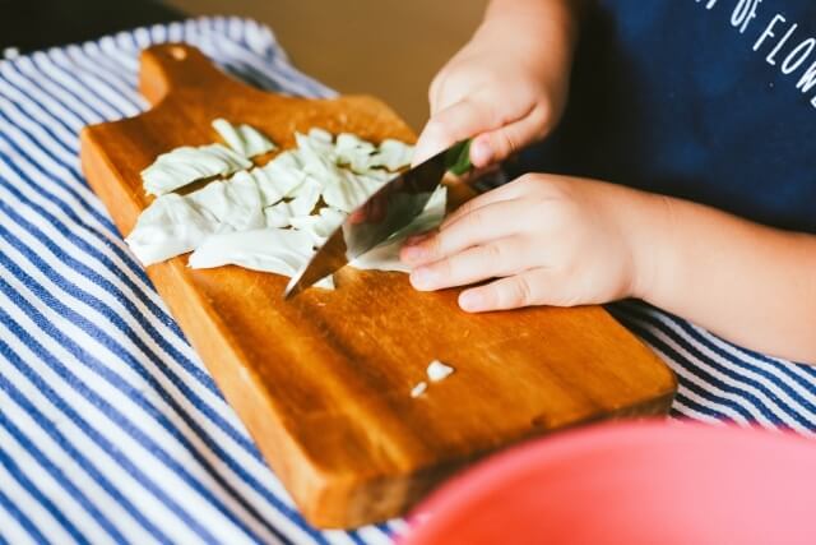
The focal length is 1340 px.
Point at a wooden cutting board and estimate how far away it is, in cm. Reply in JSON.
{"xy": [362, 326], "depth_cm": 59.8}
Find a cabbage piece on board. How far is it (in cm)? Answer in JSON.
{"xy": [258, 252], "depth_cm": 62.0}
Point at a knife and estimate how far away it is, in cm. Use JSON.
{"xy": [388, 221], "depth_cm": 62.2}
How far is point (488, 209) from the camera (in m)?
0.64
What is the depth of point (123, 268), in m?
0.65
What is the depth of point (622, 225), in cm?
64.0
